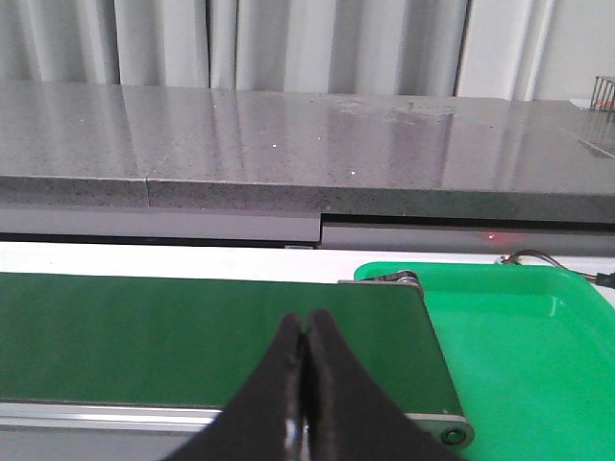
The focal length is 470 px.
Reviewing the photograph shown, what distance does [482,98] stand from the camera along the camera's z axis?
3.793 feet

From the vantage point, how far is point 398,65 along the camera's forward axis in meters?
1.127

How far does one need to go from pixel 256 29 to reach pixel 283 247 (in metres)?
0.655

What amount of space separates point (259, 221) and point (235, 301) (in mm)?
225

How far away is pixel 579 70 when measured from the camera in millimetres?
1134

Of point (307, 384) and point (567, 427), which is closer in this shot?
point (307, 384)

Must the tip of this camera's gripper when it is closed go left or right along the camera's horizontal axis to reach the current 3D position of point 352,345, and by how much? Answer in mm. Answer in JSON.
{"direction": "right", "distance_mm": 34}

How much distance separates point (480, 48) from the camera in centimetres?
111.9

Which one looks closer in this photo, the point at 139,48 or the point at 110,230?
the point at 110,230

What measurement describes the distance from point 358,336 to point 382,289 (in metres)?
0.071

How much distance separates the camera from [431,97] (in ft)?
3.759

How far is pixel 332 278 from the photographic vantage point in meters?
0.576

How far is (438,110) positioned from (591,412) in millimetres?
734

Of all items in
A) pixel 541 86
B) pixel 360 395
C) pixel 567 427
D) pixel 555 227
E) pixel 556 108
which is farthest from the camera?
pixel 541 86

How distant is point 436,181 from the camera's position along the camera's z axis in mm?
622

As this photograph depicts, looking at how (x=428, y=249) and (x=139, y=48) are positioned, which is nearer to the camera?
(x=428, y=249)

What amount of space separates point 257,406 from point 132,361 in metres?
0.303

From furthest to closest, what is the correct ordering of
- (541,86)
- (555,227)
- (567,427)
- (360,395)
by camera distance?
1. (541,86)
2. (555,227)
3. (567,427)
4. (360,395)

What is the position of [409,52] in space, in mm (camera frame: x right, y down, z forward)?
(252, -399, 1135)

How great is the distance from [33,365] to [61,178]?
316mm

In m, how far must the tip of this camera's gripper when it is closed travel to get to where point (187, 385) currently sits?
0.237

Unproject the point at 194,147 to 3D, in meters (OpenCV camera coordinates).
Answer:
(-0.167, -0.110, 0.722)

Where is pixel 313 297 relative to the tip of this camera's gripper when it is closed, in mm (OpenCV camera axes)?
(5, 38, 305)

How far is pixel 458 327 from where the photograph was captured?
0.493 m

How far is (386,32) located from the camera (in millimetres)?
1109

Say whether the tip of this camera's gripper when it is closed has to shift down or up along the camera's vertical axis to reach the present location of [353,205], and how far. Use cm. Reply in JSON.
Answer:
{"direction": "up", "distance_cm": 5.0}

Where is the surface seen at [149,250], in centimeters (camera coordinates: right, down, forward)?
(-20.4, 4.1, 62.5)
